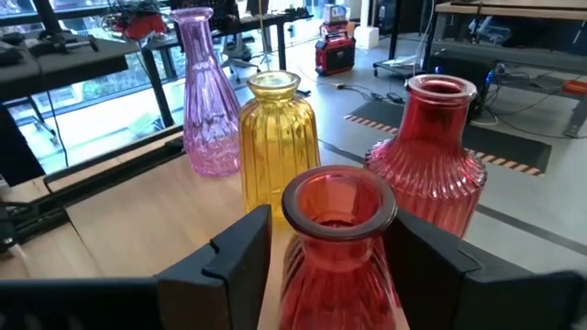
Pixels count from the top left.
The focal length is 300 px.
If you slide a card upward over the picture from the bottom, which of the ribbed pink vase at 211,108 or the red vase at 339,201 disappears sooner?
The red vase

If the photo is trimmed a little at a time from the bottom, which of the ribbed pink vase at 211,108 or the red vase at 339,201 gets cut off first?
The red vase

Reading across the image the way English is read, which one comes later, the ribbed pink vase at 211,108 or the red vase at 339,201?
The red vase

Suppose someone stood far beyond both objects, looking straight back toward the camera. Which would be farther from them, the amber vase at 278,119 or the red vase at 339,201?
The red vase

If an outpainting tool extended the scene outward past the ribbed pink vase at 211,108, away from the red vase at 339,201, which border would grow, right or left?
Left

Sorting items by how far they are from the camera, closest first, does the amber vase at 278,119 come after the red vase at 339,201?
Yes

